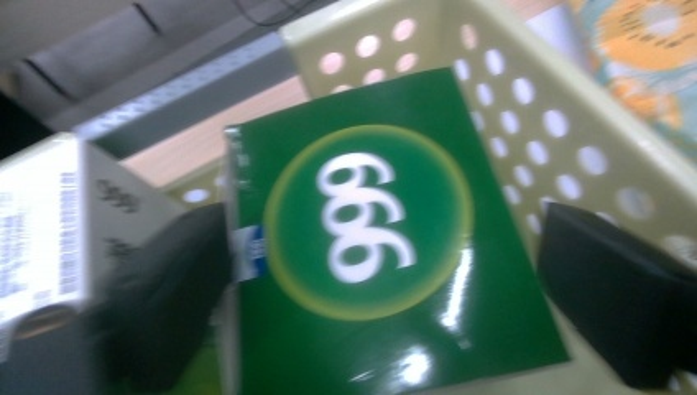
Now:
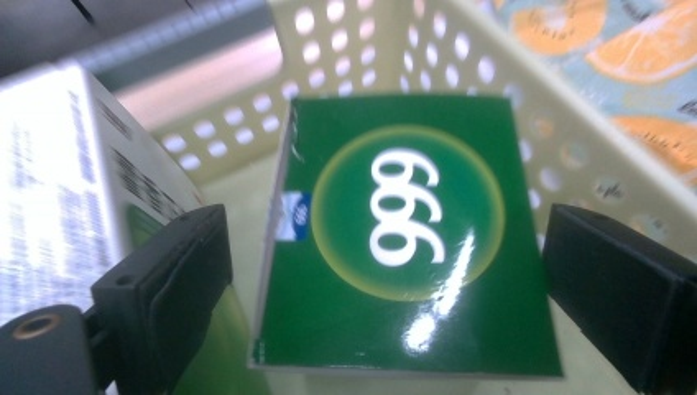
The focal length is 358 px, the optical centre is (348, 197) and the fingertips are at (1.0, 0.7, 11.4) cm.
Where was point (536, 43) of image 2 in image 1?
[630, 53]
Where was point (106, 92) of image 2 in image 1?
[102, 158]
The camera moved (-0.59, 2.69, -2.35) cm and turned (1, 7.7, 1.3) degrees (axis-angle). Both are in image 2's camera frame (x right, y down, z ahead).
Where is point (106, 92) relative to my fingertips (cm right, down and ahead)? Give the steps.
In image 1: (102, 158)
Lens distortion: small
Corrected for the turn = (102, 158) rotated by (-1, -7.7, -1.3) degrees = (23, 167)
Shift in x = 23 - 106 = -83 px
Pixels from centre = 23 - 348 = -325 px
Depth = (focal length · move right - pixels from centre · move ahead) / shift = (358 · (-0.59) - (-325) · (-2.35)) / (-83) = (-211.22 - 763.75) / (-83) = -974.97 / (-83) = 11.7 cm
Right of the camera = (x - centre x) · depth / focal length = (106 - 348) · 11.7 / 358 = -7.9 cm
Down from the camera = (y - centre y) · depth / focal length = (92 - 197) · 11.7 / 358 = -3.4 cm
Offset = (right, down, depth) - fingertips = (-7.9, -3.4, 11.7) - (1.0, 0.7, 11.4) = (-8.9, -4.1, 0.3) cm
Between the fingers? no
